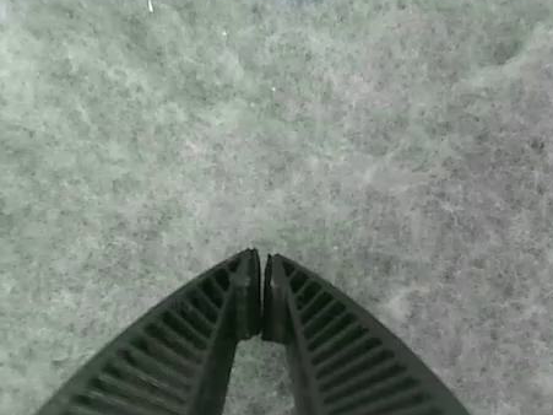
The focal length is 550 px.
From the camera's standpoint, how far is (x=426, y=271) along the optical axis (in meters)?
0.140

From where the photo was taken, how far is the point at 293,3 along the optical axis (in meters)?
0.139

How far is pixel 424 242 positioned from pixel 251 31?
0.227 ft

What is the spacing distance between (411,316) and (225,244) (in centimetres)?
5.0

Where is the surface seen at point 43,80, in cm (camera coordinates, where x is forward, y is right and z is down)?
(13.3, -5.5, -3.0)

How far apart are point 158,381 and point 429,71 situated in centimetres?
10.0

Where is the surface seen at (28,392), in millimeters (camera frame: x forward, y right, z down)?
(132, -56, 42)

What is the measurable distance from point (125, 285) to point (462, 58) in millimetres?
103

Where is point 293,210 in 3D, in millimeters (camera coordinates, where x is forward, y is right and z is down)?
(138, 4, 1)

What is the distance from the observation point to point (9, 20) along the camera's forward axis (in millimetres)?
133

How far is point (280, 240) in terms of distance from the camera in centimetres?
13.7

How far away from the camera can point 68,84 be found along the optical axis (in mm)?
134

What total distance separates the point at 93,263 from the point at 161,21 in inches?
2.38

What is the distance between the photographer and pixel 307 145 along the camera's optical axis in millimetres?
138

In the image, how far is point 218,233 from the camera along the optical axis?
0.446 ft

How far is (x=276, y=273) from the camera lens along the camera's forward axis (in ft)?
0.394

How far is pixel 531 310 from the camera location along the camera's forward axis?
0.468 feet
